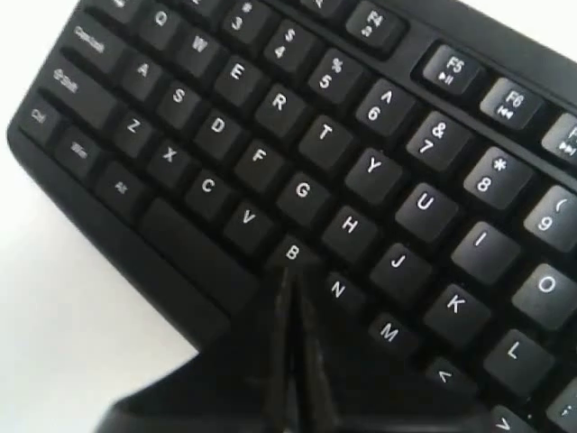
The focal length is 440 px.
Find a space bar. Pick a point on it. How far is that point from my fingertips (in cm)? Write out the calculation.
Where the fingertips would meet: pixel (293, 322), depth ≈ 12.0 cm
Space bar: pixel (194, 248), depth ≈ 15.9 cm
Forward = object depth − fingertip depth = 15.9 − 12.0 = 3.9 cm
Right of the fingertips ≈ -3.5 cm
Down from the fingertips ≈ -1.6 cm
Total distance = √(forward² + right² + down²) = √(3.9² + (-3.5)² + (-1.6)²) = 5.5 cm
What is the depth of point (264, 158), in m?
0.150
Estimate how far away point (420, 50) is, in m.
0.139
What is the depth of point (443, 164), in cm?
13.2
